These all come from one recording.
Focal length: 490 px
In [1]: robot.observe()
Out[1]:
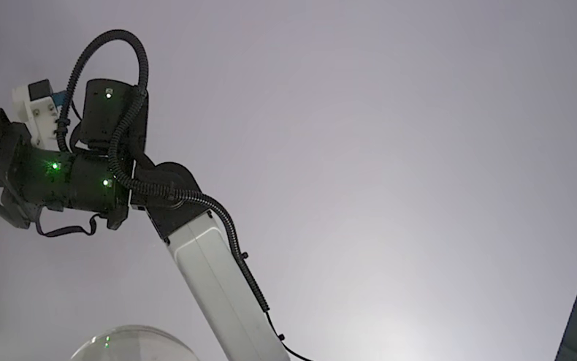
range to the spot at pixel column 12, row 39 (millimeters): 645
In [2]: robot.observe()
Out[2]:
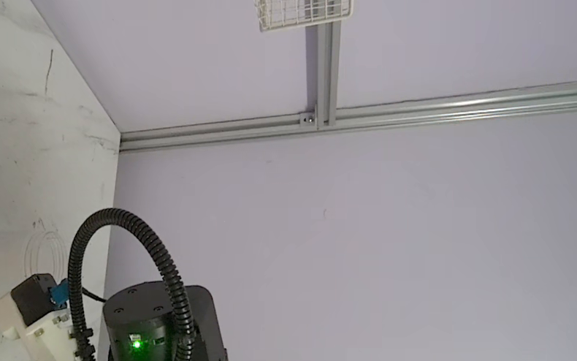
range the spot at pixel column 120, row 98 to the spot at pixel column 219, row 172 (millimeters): 233
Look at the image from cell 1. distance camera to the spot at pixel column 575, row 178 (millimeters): 887
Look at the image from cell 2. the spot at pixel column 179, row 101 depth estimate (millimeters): 922
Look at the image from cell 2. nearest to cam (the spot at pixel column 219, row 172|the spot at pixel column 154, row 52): spot at pixel column 154, row 52
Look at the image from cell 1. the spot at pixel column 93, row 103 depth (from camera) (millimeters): 490
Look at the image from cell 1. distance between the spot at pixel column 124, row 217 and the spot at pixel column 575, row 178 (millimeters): 688
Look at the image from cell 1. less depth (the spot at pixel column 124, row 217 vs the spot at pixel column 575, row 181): spot at pixel column 124, row 217
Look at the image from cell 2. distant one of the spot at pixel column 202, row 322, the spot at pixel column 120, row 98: spot at pixel column 120, row 98
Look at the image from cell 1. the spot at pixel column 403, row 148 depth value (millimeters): 816
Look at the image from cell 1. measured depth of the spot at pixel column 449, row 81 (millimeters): 812
